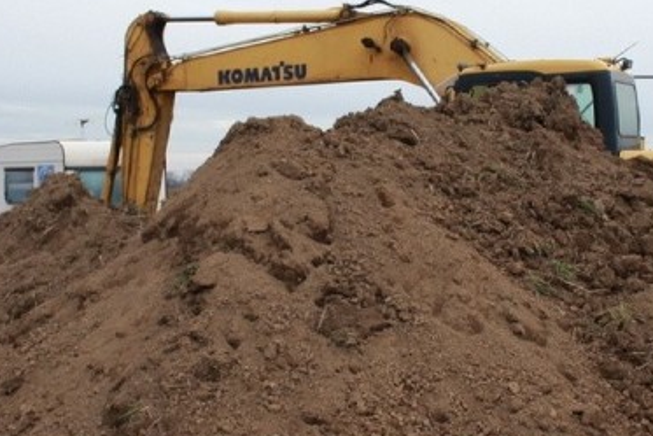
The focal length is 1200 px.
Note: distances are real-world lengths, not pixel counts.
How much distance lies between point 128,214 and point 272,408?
3930mm

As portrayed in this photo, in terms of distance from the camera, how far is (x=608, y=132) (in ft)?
30.9

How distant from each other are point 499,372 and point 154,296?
1.72 metres

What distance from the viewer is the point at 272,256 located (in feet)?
18.6

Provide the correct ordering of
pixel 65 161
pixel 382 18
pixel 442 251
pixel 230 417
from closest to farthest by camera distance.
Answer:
pixel 230 417 → pixel 442 251 → pixel 382 18 → pixel 65 161

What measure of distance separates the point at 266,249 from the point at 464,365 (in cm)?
114

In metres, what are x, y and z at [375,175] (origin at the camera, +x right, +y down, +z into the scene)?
(0.26, -0.23, 6.41)

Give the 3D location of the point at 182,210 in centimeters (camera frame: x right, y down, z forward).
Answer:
(-76, -4, 639)

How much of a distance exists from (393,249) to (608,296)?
1.19 meters

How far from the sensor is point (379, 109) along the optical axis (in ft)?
23.7

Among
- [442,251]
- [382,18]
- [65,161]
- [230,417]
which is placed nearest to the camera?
[230,417]

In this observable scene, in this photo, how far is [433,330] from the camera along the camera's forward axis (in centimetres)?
533

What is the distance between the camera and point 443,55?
950 centimetres

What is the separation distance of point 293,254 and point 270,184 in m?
0.59

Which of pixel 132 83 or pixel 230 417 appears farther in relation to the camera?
pixel 132 83

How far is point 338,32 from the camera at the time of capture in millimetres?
9630

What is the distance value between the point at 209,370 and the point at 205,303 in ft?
1.49

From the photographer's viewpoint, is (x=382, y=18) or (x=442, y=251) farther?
(x=382, y=18)

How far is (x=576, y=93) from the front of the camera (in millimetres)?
9447

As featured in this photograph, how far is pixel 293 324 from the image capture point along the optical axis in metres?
5.31

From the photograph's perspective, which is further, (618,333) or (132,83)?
(132,83)

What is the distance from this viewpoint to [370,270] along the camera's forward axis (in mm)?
5637

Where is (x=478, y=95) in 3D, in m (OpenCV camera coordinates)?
(0.99, -0.80, 7.75)
